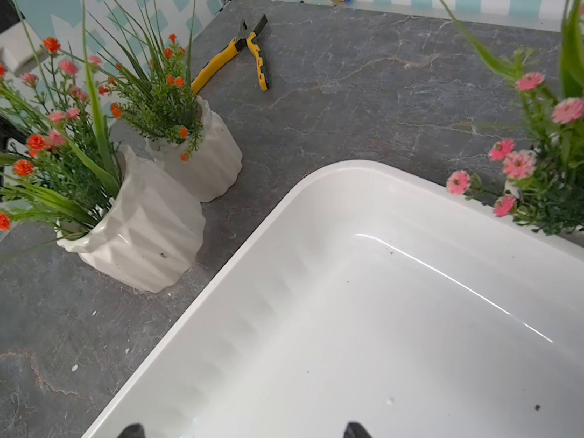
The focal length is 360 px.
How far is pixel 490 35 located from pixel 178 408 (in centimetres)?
44.8

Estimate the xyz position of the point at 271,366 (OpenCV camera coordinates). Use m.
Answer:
(-0.018, 0.112, 0.288)

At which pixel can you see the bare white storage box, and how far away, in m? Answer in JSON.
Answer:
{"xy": [408, 353], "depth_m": 0.261}

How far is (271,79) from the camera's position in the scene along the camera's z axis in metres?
0.517

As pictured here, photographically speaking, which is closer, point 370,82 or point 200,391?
point 200,391

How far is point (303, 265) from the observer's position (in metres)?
0.299

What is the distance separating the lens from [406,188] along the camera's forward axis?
24.6 cm

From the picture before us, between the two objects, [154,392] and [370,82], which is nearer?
[154,392]

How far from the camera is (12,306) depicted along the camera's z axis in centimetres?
45.3

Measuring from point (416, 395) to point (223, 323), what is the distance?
14.2 centimetres

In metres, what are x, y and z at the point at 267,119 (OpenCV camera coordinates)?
(-0.035, -0.117, 0.472)

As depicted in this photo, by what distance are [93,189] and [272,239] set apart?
0.140 meters

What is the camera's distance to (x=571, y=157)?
16.8cm

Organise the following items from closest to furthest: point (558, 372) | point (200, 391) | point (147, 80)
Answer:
point (558, 372)
point (200, 391)
point (147, 80)

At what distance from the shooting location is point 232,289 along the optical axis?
0.266 meters

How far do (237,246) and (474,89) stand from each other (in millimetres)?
269

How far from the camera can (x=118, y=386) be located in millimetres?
329

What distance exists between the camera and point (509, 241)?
0.710ft
